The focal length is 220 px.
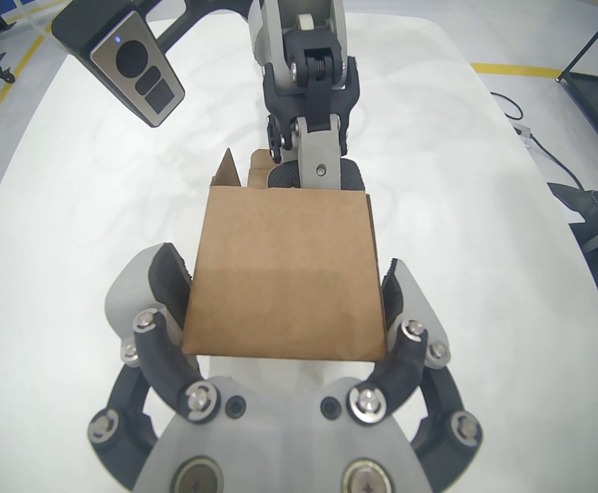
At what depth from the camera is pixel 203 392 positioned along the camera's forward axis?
0.190 feet

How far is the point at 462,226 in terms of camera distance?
19.9 cm

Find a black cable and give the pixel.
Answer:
[546,149]

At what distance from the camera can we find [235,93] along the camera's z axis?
0.257m

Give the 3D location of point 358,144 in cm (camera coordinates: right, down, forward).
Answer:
(7.7, -11.1, 23.3)

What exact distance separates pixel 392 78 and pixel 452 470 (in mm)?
369

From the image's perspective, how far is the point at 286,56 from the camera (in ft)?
0.326

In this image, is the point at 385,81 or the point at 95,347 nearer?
the point at 95,347

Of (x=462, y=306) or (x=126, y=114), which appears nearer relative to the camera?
(x=462, y=306)

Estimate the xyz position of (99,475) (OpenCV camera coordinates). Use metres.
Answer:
(-0.124, 0.150, 0.129)

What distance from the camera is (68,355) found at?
6.16 inches

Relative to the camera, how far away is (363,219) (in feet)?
0.356

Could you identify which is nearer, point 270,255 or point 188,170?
point 270,255

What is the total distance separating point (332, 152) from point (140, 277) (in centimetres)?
10.1

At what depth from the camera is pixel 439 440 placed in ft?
0.190

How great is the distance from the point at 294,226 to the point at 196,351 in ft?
0.217

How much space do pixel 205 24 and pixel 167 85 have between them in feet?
0.998

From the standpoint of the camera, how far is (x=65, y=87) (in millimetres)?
268
